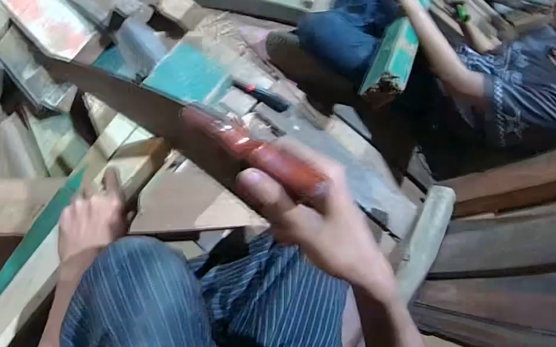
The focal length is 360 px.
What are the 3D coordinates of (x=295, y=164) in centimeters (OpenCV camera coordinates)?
(1.3, -0.6, 26.7)

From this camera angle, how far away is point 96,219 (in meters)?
0.35

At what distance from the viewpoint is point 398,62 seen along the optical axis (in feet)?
2.44

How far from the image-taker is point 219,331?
1.859ft

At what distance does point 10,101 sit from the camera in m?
0.66

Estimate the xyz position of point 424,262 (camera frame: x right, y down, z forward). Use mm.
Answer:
(307, 176, 681)

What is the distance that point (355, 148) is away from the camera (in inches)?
36.39

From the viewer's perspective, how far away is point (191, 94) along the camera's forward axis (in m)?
0.51

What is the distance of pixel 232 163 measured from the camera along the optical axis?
0.30m

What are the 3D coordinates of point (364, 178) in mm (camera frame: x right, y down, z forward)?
(221, 13, 898)

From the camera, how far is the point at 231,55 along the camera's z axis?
2.976 ft

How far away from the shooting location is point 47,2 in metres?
0.56
